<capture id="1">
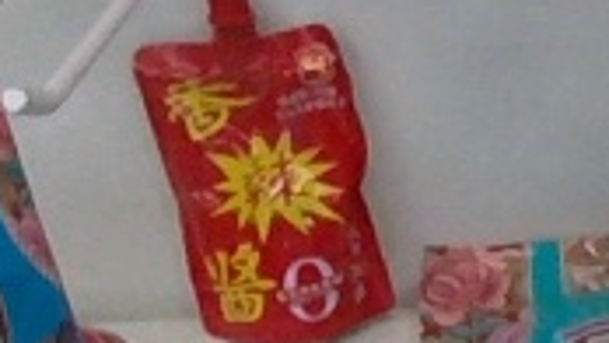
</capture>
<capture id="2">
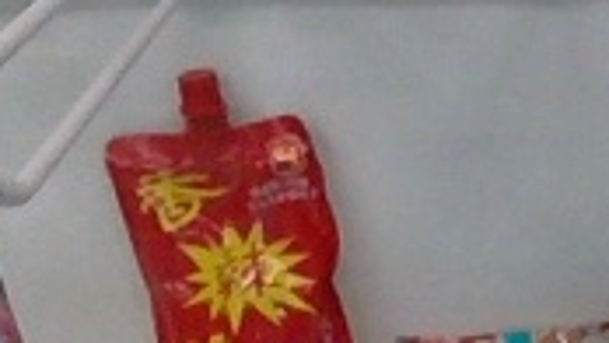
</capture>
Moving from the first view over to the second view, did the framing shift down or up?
up
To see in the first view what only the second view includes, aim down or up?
up
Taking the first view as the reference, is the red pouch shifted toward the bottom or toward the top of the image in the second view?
toward the bottom
